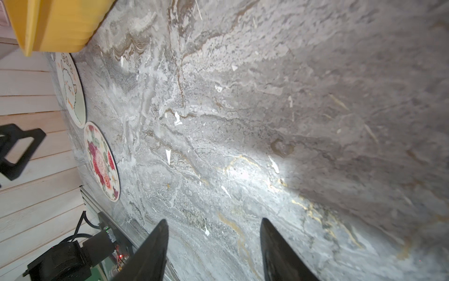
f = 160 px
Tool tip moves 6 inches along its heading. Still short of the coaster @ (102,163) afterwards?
Yep

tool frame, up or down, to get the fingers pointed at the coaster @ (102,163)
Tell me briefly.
It's down in the gripper's frame.

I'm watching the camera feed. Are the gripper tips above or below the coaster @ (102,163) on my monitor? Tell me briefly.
The gripper tips appear below the coaster @ (102,163) in the photo.

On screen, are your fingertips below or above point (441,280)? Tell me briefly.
The fingertips appear above point (441,280) in the picture.

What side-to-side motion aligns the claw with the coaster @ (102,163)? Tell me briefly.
That's 10.5 inches left.

